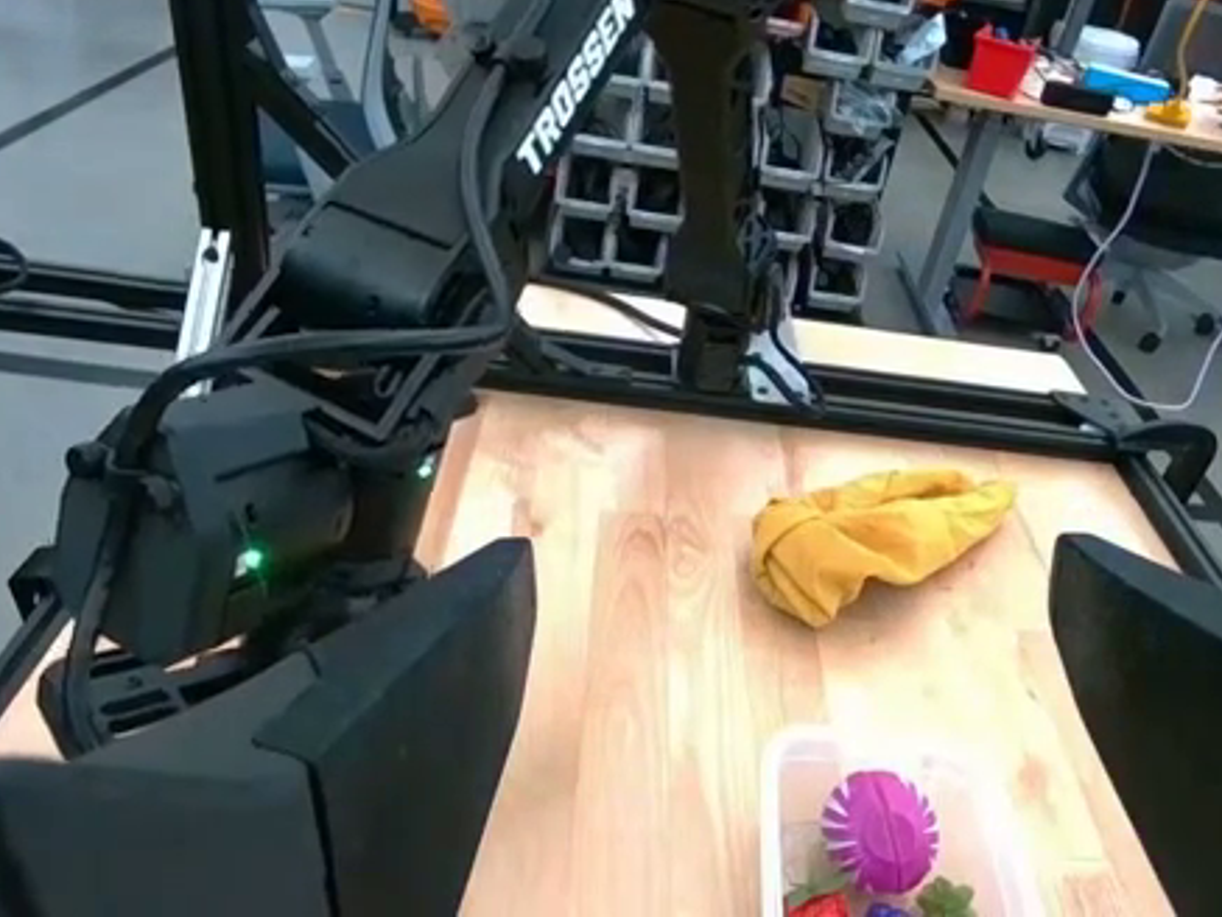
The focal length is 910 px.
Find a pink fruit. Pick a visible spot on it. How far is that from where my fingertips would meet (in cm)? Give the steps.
Where the fingertips would meet: pixel (790, 572), depth ≈ 10.9 cm
Pink fruit: pixel (882, 834), depth ≈ 41.4 cm
Ahead = object depth - fingertip depth = 41.4 - 10.9 = 30.5 cm
Right of the fingertips ≈ 7.2 cm
Down from the fingertips ≈ 17.2 cm
Total distance = √(ahead² + right² + down²) = √(30.5² + 7.2² + 17.2²) = 35.7 cm
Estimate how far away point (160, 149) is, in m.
2.855
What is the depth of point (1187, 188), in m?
2.638
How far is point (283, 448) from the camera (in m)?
0.278
